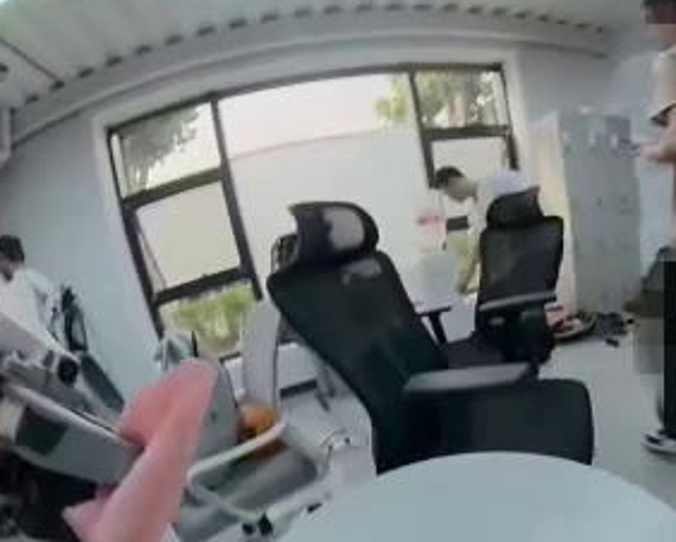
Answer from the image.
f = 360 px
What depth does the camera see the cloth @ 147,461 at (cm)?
The depth of the cloth @ 147,461 is 16.2 cm.

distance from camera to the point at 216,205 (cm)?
In camera coordinates, the point at 216,205 has a depth of 315.6 cm.

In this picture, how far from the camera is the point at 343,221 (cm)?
The point at 343,221 lies at roughly 111.5 cm from the camera.

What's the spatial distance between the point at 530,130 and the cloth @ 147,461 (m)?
Between the point at 530,130 and the cloth @ 147,461, the distance is 3.707 m.

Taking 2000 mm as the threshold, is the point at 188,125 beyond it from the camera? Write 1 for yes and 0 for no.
1

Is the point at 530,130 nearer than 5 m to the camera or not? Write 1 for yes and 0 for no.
1

